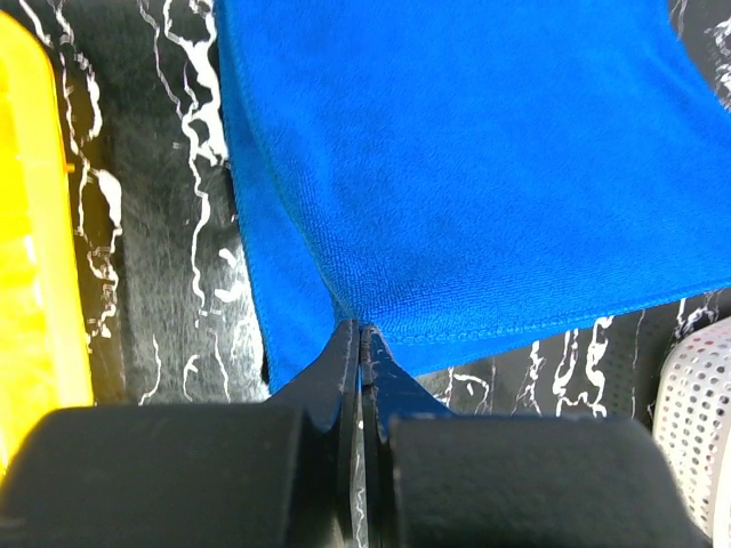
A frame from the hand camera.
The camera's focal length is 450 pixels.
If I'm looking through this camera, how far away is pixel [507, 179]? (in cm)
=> It's about 20.2cm away.
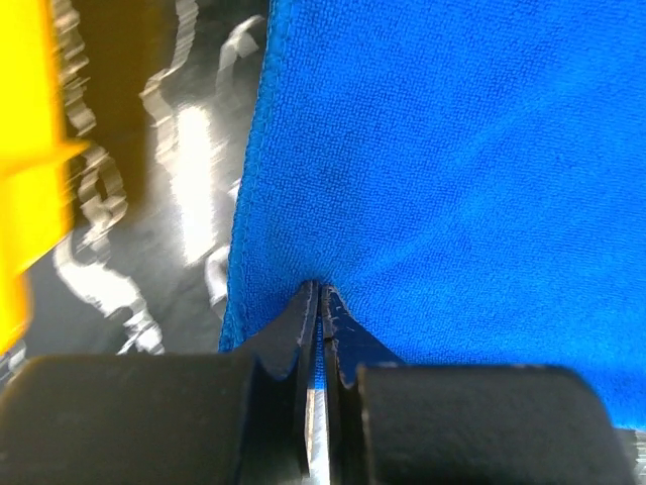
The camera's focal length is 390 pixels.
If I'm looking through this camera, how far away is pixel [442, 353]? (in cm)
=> It's about 15.3cm away.
